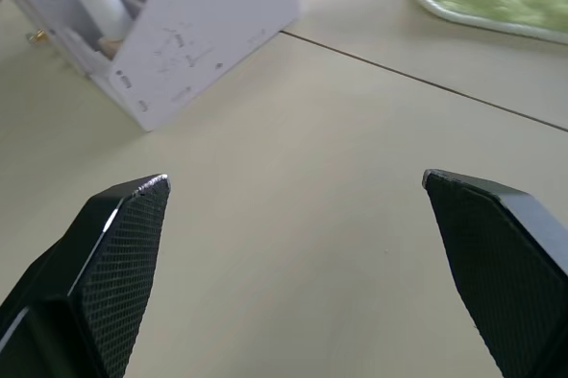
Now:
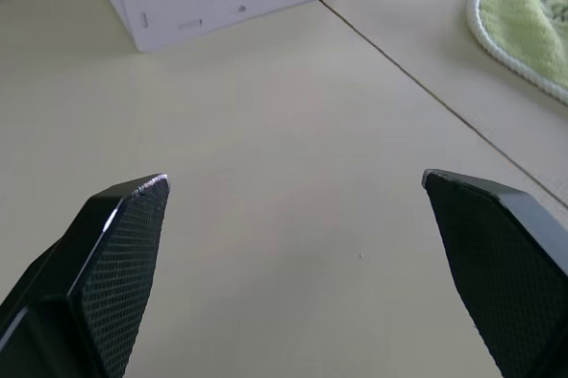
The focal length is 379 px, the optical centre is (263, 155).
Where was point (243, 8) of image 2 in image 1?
[219, 64]
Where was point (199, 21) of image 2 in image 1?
[187, 89]
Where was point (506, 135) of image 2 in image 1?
[484, 85]
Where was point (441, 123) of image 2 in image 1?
[420, 96]
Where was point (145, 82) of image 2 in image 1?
[160, 154]
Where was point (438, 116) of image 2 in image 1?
[416, 91]
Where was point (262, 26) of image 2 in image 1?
[241, 72]
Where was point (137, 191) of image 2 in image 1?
on the gripper
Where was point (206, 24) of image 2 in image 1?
[194, 89]
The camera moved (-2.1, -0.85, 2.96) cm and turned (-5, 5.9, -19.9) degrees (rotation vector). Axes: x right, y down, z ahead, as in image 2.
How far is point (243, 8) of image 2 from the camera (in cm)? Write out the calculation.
Match in image 1: (219, 64)
Lens distortion: small
Without the rotation = (219, 64) rotated by (5, -5.9, 19.9) degrees = (219, 10)
Disparity in x = 219 - 243 = -24 px
Pixels from centre = 219 - 263 = -44 px
Depth = (focal length · move right - pixels from centre · move ahead) / disparity = (379 · (-2.1) - (-44) · 2.96) / (-24) = (-795.9 - (-130.24)) / (-24) = -665.66 / (-24) = 27.7 cm
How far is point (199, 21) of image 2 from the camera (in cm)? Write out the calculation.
Match in image 1: (187, 89)
Lens distortion: small
Without the rotation = (187, 89) rotated by (5, -5.9, 19.9) degrees = (178, 23)
Disparity in x = 178 - 199 = -21 px
Pixels from centre = 178 - 263 = -85 px
Depth = (focal length · move right - pixels from centre · move ahead) / disparity = (379 · (-2.1) - (-85) · 2.96) / (-21) = (-795.9 - (-251.6)) / (-21) = -544.3 / (-21) = 25.9 cm
